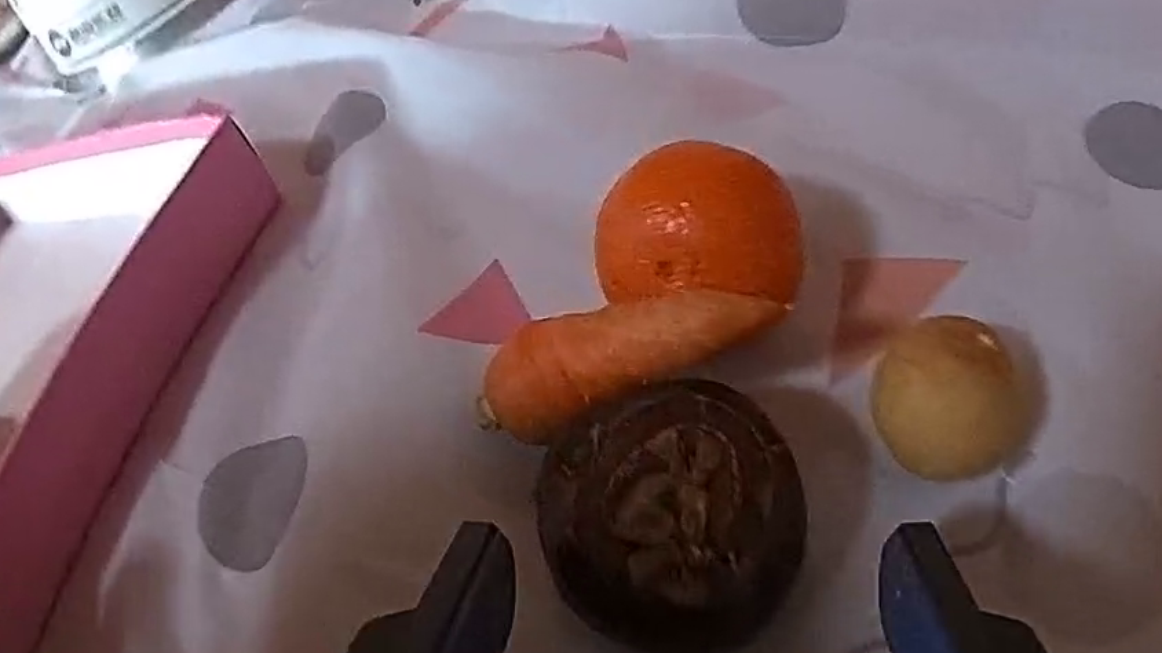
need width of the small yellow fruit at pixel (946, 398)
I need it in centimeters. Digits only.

2.5

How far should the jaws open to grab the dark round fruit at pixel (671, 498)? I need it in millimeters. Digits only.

40

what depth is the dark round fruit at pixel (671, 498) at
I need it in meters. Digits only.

0.121

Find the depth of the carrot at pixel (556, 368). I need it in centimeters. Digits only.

14.1

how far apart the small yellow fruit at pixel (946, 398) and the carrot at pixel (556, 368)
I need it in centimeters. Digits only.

6.4

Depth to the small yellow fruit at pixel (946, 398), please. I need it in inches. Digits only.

5.1

